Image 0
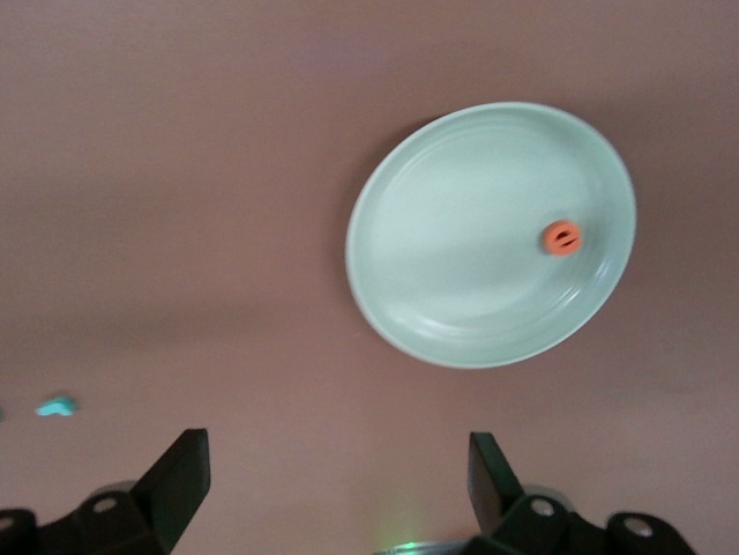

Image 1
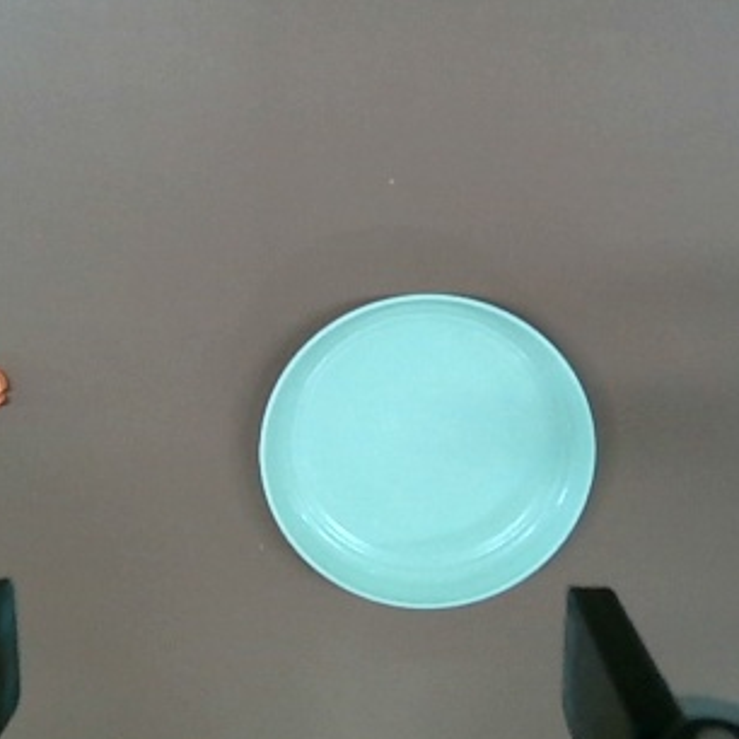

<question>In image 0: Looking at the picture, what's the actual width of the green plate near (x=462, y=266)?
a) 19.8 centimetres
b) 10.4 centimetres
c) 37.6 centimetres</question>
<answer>a</answer>
